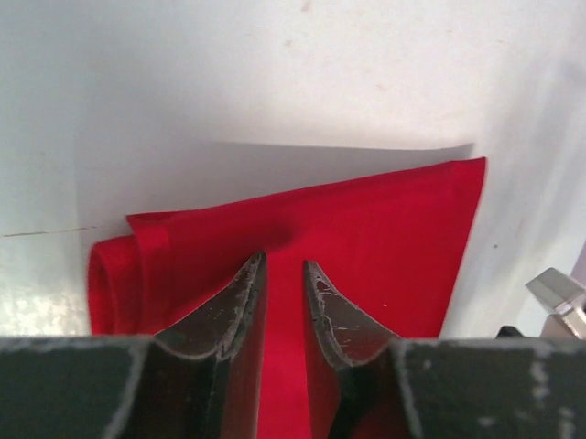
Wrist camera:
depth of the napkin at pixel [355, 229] 0.195 m
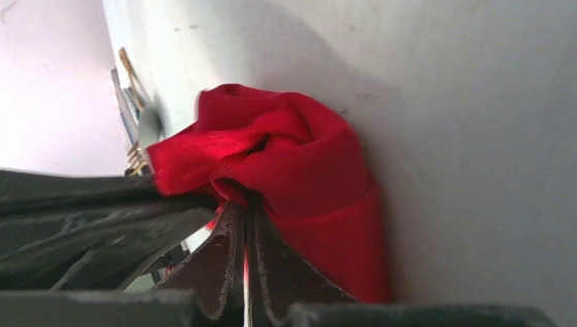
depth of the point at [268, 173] 0.102 m
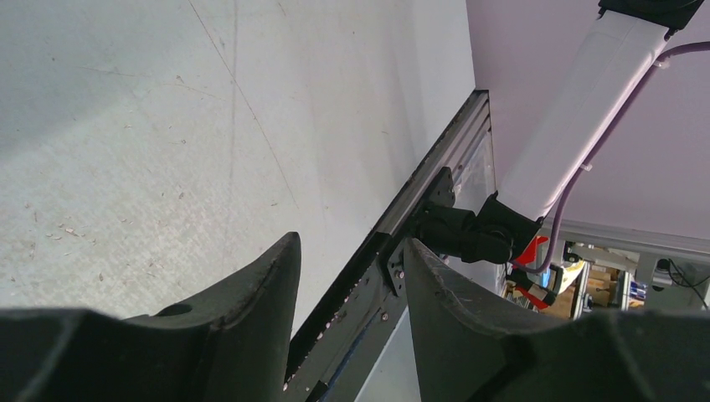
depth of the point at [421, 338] 0.109 m
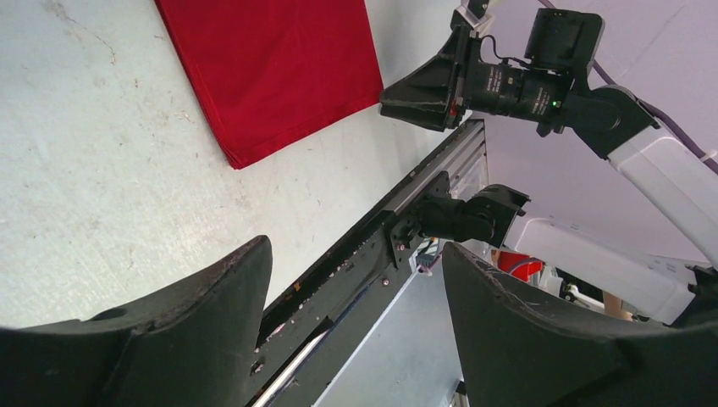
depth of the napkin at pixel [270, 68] 0.326 m
